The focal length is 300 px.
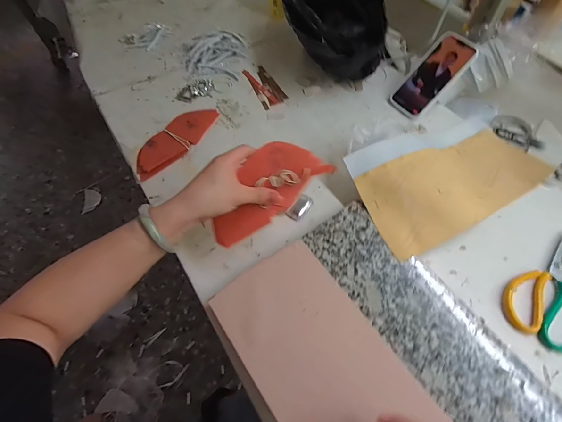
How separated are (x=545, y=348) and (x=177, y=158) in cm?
65.2

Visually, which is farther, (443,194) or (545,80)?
(545,80)

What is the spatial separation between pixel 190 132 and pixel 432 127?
19.21 inches

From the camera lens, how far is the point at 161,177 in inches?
22.55

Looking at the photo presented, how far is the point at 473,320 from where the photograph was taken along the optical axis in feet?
1.278

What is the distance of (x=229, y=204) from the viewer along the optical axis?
391 mm

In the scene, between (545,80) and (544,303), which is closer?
(544,303)

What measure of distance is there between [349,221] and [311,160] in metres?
0.122

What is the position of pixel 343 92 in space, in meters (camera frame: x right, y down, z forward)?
(0.141, -0.262, 0.660)

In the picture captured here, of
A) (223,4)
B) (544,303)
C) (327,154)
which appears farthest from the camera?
(223,4)

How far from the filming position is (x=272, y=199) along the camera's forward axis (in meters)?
0.407

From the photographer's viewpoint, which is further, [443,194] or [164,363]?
[164,363]

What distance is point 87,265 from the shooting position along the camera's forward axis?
0.343 m

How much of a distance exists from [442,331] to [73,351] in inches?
47.41

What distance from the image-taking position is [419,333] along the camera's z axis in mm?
384

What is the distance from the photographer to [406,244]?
449 mm

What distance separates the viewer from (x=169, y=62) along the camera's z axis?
75.5 cm

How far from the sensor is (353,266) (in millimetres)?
435

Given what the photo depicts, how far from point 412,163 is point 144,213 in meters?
0.404

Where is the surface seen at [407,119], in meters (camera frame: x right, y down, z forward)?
(0.264, -0.191, 0.612)

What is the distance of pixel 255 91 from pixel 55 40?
7.289 feet

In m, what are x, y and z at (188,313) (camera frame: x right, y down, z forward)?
(-0.332, 0.374, 1.137)

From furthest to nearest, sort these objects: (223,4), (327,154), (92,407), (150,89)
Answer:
(92,407), (223,4), (150,89), (327,154)
